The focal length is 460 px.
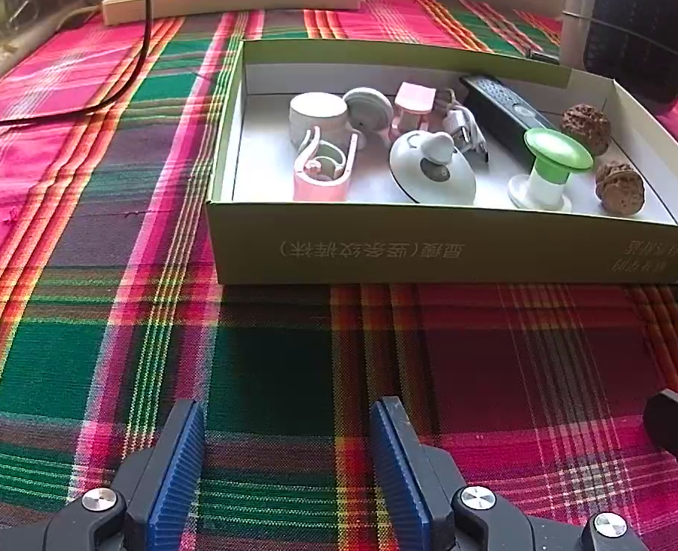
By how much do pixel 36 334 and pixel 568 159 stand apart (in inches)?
8.54

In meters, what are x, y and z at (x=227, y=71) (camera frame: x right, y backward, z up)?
(-0.069, -0.271, 0.133)

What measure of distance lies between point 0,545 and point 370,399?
4.09 inches

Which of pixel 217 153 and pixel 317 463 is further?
pixel 217 153

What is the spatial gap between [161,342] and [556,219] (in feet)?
0.44

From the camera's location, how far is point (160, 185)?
0.622ft

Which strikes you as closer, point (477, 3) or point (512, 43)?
point (512, 43)

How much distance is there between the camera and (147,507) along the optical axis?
7.0 centimetres

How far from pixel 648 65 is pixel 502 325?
28.7 centimetres

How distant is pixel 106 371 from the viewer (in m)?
0.13

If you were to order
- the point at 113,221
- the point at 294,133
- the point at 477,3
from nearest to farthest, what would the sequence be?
the point at 113,221 < the point at 294,133 < the point at 477,3

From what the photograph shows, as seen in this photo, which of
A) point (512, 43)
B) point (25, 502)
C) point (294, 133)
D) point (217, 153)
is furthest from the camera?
point (512, 43)

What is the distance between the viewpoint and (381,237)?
139 mm

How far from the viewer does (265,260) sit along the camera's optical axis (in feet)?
0.47

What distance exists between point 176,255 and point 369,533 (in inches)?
4.58

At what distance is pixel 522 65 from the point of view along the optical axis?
241 millimetres

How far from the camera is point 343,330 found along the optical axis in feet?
0.48

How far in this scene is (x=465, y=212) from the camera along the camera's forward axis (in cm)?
13.4

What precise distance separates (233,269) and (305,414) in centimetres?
5.2

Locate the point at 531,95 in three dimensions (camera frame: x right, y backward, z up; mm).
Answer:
(123, -255, 112)

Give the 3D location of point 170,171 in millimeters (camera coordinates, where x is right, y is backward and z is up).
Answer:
(-77, -198, 49)

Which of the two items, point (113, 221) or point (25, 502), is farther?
point (113, 221)

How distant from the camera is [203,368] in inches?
5.24
